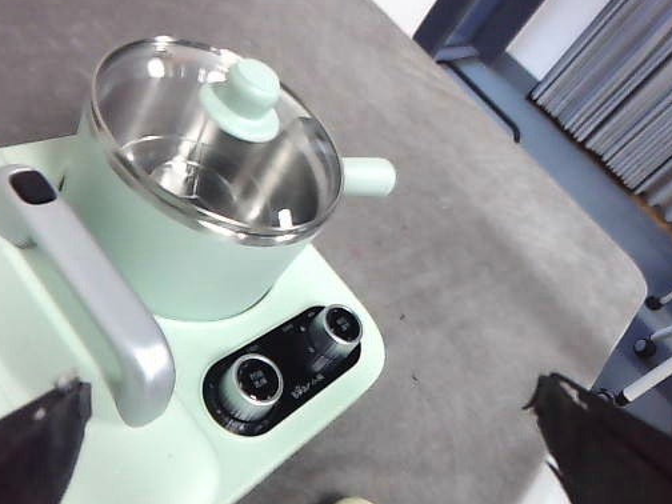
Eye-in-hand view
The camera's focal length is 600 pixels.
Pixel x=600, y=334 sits 72cm from the camera.
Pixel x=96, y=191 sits 32cm from the camera.
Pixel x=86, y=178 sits 33cm from the camera.
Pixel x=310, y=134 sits 40cm from the camera.
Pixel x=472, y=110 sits 95cm from the camera.
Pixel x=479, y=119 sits 94cm from the camera.
